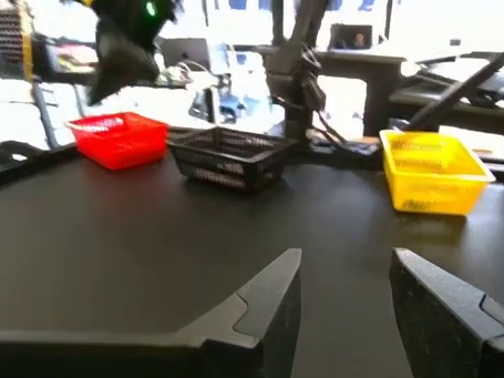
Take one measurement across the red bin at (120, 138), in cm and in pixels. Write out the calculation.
Real size ≈ 15.2 cm
Opposite edges: (76, 146), (168, 136)
Size in the image = √((168 - 76)² + (146 - 136)²) = 93 px
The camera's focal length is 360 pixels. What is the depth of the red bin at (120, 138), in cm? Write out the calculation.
Depth = focal length · real size / size in the image = 360 · 15.2 / 93 = 58.8 cm
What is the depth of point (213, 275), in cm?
33.1
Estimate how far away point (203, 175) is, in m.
0.503
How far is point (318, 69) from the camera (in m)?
0.550
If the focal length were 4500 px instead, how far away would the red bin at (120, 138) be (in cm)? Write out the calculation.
Depth = focal length · real size / size in the image = 4500 · 15.2 / 93 = 735.5 cm
